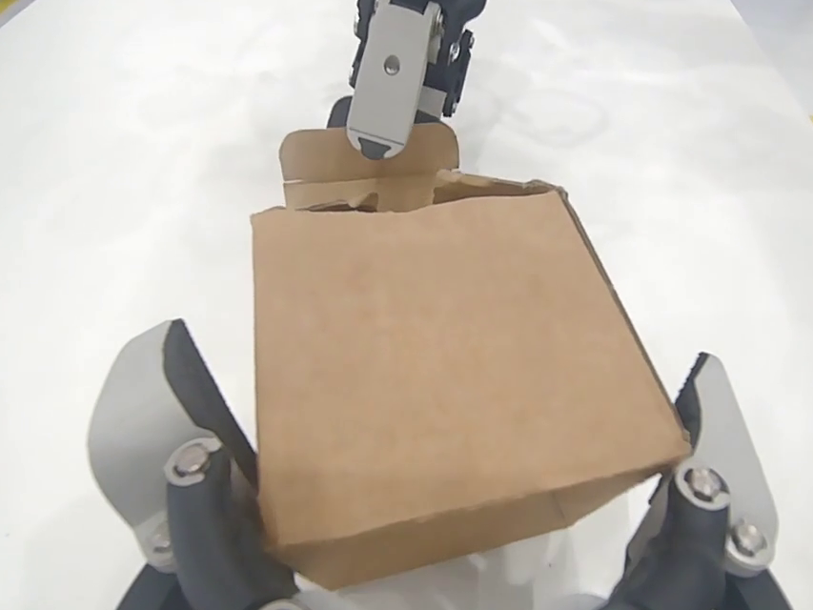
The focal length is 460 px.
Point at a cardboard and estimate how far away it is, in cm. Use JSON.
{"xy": [457, 383], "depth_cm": 9.3}
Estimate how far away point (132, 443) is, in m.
0.08
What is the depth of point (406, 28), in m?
0.15
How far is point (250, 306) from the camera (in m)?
0.19
